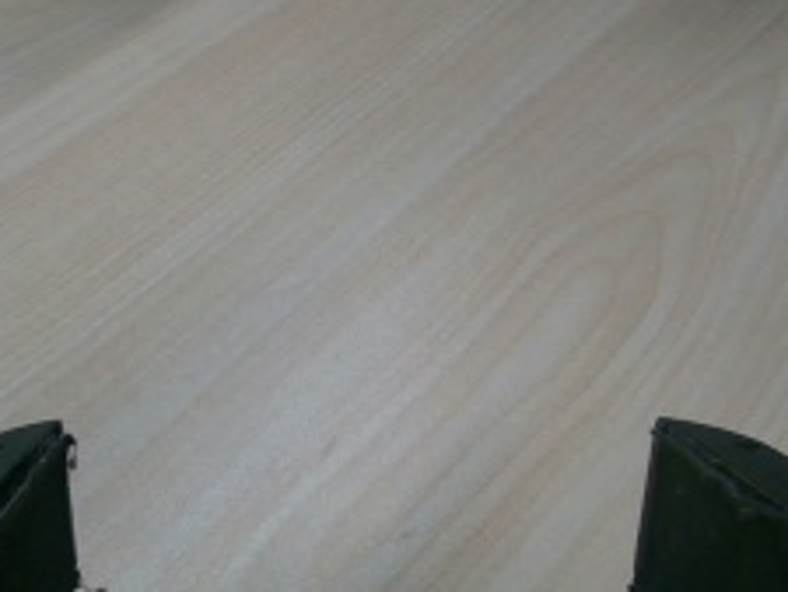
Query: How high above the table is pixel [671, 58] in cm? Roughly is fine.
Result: Its height is 0 centimetres.
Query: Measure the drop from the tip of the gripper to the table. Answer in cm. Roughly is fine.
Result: The tips are 3 centimetres up.
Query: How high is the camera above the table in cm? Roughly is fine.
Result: The camera is at 13 centimetres.
